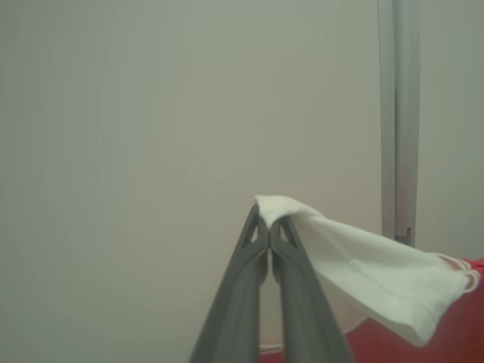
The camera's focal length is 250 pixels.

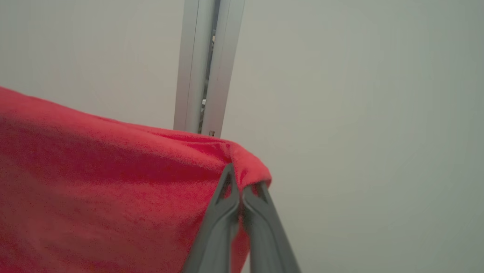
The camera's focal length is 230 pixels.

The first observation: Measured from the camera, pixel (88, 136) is 32 centimetres away.
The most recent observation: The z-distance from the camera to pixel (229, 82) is 33 centimetres.
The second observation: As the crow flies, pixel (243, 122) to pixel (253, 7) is 15 centimetres.
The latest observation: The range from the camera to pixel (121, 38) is 33 centimetres.
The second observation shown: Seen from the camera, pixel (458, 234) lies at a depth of 29 centimetres.
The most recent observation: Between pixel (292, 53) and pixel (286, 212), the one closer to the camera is pixel (292, 53).
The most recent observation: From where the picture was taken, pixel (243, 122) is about 33 centimetres away.
